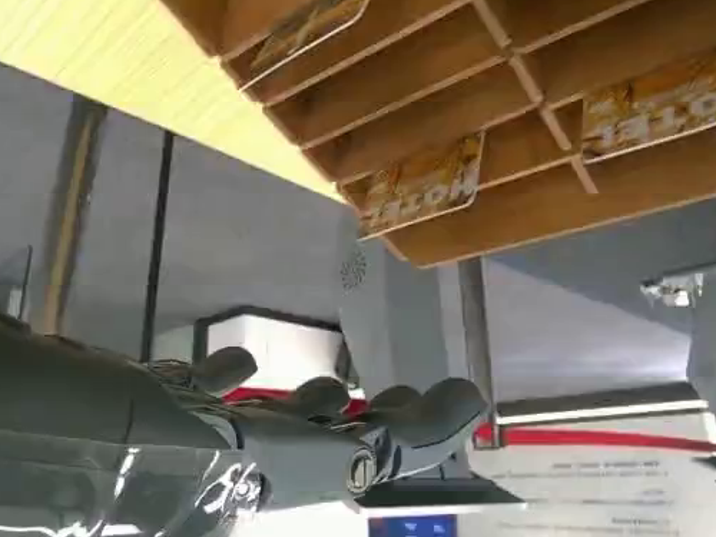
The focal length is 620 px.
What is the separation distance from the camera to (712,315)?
10.138 ft

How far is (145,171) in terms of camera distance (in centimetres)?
201.9

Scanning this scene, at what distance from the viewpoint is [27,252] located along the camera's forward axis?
262.1 centimetres

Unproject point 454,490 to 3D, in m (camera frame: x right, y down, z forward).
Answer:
(0.195, 0.450, 1.282)

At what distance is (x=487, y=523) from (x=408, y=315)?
7281mm

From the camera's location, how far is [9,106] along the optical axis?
1.65m

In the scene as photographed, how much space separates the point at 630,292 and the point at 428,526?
5854mm

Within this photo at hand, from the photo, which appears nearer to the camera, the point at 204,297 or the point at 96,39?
the point at 96,39

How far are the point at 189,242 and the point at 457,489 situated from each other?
5.571 ft

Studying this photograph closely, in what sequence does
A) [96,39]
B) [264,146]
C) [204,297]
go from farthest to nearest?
[204,297] > [264,146] > [96,39]

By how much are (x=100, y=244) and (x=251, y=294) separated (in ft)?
2.96

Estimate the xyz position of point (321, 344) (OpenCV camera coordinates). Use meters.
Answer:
(-0.226, 0.461, 3.801)

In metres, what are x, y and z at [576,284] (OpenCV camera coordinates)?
(1.157, 0.081, 3.345)

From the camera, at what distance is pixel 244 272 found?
2.98 meters

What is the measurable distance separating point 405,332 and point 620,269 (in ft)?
6.97

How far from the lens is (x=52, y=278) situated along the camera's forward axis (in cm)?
93.3

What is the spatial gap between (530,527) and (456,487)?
6.97m

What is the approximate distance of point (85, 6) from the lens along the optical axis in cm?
32.0

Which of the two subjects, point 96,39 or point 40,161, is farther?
point 40,161

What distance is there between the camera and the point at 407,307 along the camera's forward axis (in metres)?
1.41

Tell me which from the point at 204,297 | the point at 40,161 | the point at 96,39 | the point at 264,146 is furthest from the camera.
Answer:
the point at 204,297

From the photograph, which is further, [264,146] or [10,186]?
[10,186]

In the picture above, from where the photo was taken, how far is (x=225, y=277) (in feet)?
9.94
